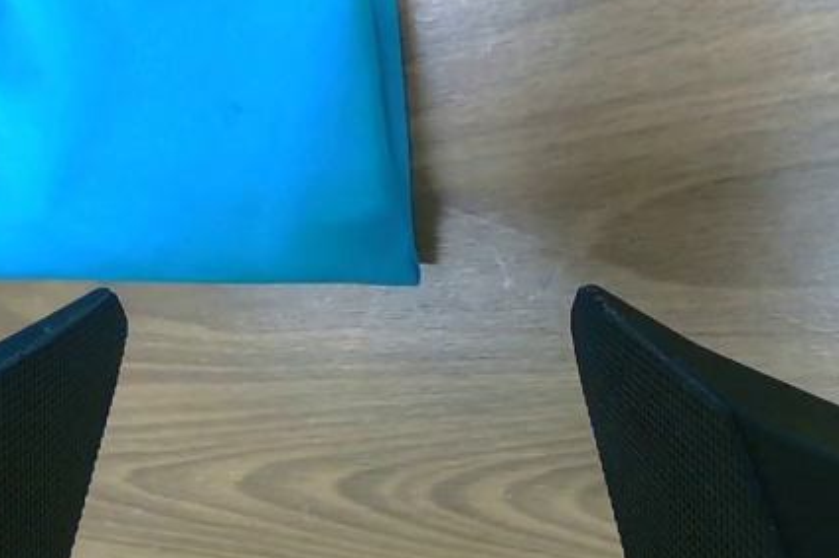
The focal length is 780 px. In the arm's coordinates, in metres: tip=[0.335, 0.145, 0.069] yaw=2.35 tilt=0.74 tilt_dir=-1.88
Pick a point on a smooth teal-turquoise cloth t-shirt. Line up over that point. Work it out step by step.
Smooth teal-turquoise cloth t-shirt: at (68, 24)
Spot straight below the gripper: (420, 246)
Offset right in the picture: about -0.087 m
Offset up in the picture: about 0.054 m
Picture right, in the arm's axes = (cos(yaw), sin(yaw)) = (cos(2.35), sin(2.35)) = (-0.703, 0.711)
Picture up, in the arm's axes = (-sin(yaw), cos(yaw)) = (-0.711, -0.703)
Move = offset right * picture right + offset up * picture up = -0.087 * (-0.703, 0.711) + 0.054 * (-0.711, -0.703) = (0.023, -0.100) m
New position = tip + move = (0.335, 0.145) + (0.023, -0.100) = (0.358, 0.045) m
Length of the move = sqrt(0.023^2 + (-0.100)^2) = 0.103 m
Lined up to begin with (within 0.02 m)? 0.103 >= 0.02, so no
